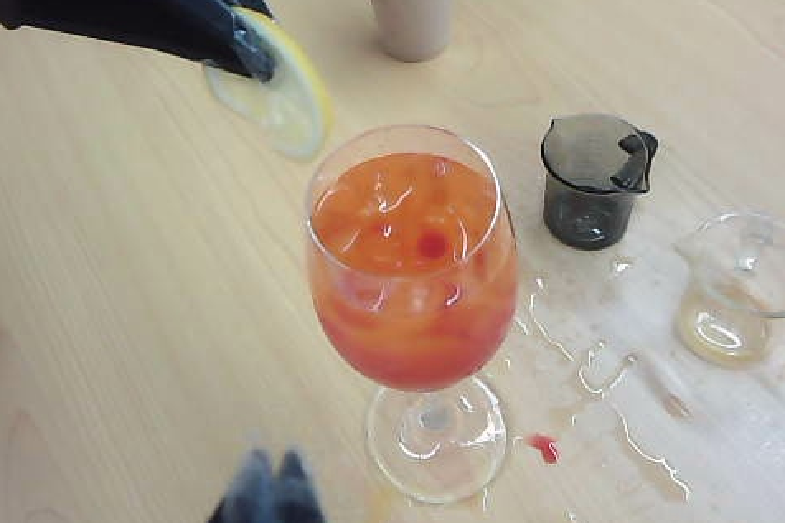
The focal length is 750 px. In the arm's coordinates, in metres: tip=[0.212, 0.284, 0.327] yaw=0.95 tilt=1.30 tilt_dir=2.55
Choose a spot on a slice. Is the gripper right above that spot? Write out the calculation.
Slice: at (284, 99)
Going straight down, the gripper lands: below the picture
Gap right in the picture ~ -0.018 m
Gap up in the picture ~ 0.128 m
Picture right, in the arm's axes = (cos(yaw), sin(yaw)) = (cos(0.95), sin(0.95)) = (0.582, 0.813)
Picture up, in the arm's axes = (-sin(yaw), cos(yaw)) = (-0.813, 0.582)
Move = gap right * picture right + gap up * picture up = -0.018 * (0.582, 0.813) + 0.128 * (-0.813, 0.582) = (-0.115, 0.060) m
Goal = tip + move = (0.212, 0.284) + (-0.115, 0.060) = (0.097, 0.344) m
Length of the move = sqrt((-0.115)**2 + 0.060**2) = 0.130 m
Lined up (within 0.02 m)? 0.130 >= 0.02, so no
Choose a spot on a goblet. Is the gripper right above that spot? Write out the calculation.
Goblet: at (413, 259)
Going straight down, the gripper lands: below the picture
Gap right in the picture ~ 0.016 m
Gap up in the picture ~ 0.111 m
Picture right, in the arm's axes = (cos(yaw), sin(yaw)) = (cos(0.95), sin(0.95)) = (0.582, 0.813)
Picture up, in the arm's axes = (-sin(yaw), cos(yaw)) = (-0.813, 0.582)
Move = gap right * picture right + gap up * picture up = 0.016 * (0.582, 0.813) + 0.111 * (-0.813, 0.582) = (-0.081, 0.078) m
Goal = tip + move = (0.212, 0.284) + (-0.081, 0.078) = (0.131, 0.362) m
Length of the move = sqrt((-0.081)**2 + 0.078**2) = 0.112 m
Lined up (within 0.02 m)? 0.112 >= 0.02, so no
